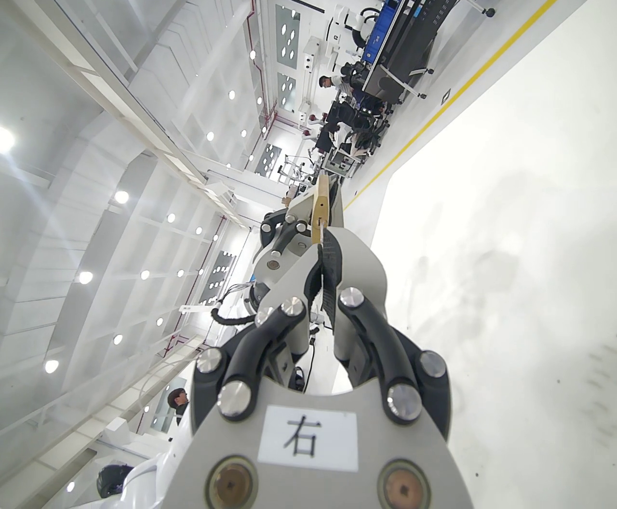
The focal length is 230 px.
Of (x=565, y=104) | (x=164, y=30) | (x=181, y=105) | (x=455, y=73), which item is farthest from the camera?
(x=181, y=105)

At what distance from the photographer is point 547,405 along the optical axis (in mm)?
131

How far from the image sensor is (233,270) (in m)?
6.03

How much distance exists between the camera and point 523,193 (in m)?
0.21

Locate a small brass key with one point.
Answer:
[316, 234]

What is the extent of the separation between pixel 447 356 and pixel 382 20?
3.02 m

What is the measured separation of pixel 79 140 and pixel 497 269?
12.615ft

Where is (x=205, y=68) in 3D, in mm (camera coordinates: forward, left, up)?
(3796, 1901, 2936)

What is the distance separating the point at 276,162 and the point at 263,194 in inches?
51.32

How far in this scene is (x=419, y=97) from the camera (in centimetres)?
285.7

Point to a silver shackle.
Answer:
[323,172]

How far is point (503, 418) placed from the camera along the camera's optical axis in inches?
6.11

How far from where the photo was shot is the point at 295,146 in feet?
19.91

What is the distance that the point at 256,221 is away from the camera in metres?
6.17

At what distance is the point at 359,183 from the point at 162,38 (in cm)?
375.3

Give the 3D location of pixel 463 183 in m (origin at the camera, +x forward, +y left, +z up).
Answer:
(0.299, -0.195, 0.073)

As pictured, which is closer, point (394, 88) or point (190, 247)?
point (394, 88)

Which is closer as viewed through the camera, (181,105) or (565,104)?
(565,104)

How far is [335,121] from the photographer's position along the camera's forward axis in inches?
169.16
